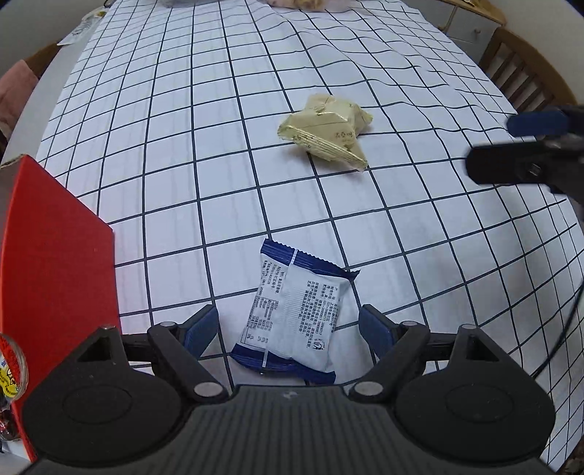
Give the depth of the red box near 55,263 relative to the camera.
106 mm
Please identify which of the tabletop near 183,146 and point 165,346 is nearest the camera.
point 165,346
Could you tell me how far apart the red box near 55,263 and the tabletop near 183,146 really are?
150 mm
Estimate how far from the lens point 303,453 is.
39 mm
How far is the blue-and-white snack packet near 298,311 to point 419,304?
92 mm
